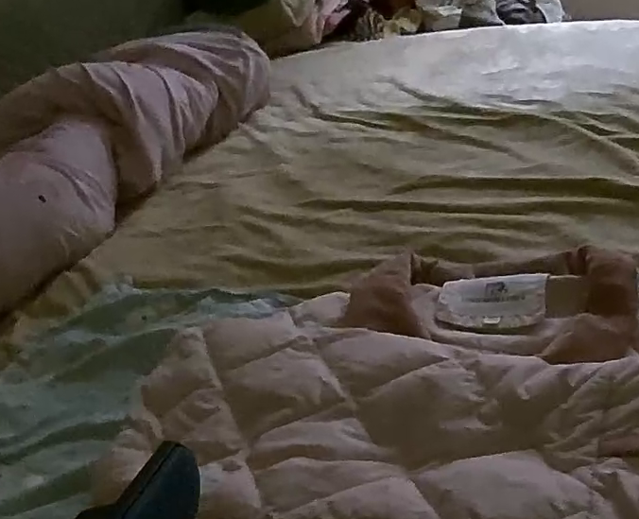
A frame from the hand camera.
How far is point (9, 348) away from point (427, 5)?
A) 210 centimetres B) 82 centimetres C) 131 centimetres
A)
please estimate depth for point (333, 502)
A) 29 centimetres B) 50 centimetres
A)
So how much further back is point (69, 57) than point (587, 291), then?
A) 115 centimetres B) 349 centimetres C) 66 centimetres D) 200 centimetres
A)
